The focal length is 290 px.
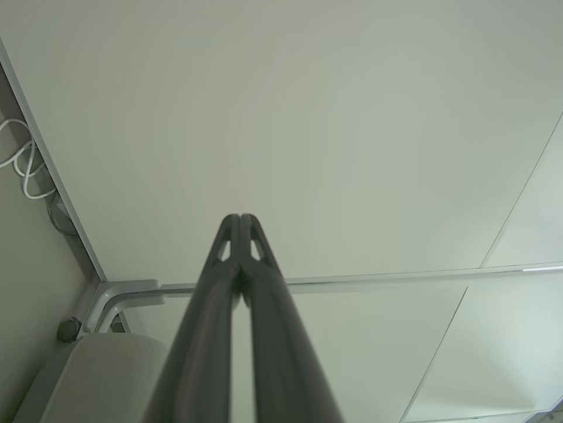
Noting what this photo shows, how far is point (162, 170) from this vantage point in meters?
0.649

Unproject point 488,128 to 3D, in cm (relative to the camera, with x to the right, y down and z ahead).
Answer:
(46.5, -18.6, 68.5)

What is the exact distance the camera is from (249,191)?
2.334 ft

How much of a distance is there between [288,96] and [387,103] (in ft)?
0.687

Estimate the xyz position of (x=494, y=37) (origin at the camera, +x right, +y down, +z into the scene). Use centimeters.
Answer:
(41.0, -33.5, 57.3)

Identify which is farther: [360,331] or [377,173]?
[360,331]

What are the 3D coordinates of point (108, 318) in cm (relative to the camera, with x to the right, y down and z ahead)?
(-54.0, 33.5, 84.5)

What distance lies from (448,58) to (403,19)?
0.417ft

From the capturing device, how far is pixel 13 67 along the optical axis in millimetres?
480

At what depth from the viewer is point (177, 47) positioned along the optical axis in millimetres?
510

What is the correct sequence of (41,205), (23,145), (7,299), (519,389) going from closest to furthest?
1. (7,299)
2. (23,145)
3. (41,205)
4. (519,389)

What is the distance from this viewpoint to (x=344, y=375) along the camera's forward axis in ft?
4.211

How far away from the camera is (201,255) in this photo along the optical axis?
81.6 centimetres

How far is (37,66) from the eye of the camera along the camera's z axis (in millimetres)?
486

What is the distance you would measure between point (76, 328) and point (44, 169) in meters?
0.436

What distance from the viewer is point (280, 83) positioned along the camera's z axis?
1.885ft

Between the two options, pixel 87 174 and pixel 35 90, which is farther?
pixel 87 174

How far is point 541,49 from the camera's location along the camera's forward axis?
594 mm

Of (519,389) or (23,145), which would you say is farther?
(519,389)

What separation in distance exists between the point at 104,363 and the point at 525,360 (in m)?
1.616

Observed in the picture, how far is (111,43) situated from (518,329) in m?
1.563

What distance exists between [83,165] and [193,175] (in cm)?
25.7

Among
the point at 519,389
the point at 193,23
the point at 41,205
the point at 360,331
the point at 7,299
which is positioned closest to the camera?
the point at 193,23
